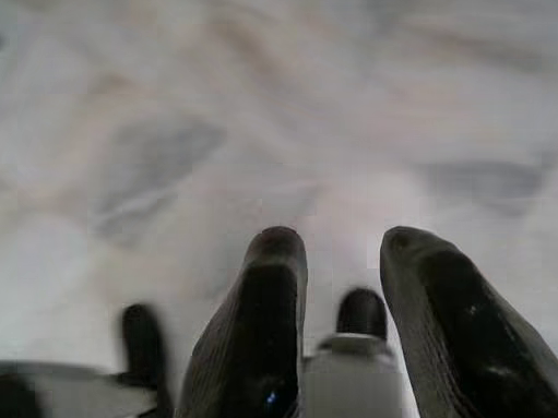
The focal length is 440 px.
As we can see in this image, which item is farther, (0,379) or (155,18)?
(155,18)

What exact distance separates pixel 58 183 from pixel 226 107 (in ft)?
1.080

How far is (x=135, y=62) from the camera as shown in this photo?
2.655 feet

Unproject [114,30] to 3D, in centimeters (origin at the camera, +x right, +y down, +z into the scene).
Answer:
(-30.4, -33.0, 82.6)

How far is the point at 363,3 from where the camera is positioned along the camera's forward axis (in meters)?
0.756

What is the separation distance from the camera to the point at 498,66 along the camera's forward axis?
726mm

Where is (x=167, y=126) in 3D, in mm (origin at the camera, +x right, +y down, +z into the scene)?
(-194, -144, 779)

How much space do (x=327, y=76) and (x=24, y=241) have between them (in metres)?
0.598

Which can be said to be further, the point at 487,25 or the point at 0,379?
the point at 487,25

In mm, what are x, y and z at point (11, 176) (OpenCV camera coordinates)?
(-482, -59, 814)

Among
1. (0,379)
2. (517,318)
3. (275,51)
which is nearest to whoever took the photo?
(517,318)

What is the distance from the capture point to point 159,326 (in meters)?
0.681

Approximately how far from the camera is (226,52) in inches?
30.76

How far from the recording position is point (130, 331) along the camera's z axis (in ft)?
2.180

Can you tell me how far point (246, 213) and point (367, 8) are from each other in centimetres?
41.1

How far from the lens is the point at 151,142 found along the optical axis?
2.556ft

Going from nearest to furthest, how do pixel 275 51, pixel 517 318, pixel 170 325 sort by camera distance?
1. pixel 517 318
2. pixel 170 325
3. pixel 275 51

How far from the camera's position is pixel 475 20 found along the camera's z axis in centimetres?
74.0

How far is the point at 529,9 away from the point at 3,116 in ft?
3.144

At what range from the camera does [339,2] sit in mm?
761

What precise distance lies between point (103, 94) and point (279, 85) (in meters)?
0.323

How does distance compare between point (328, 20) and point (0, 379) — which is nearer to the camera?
point (0, 379)

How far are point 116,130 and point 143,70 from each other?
0.119 meters
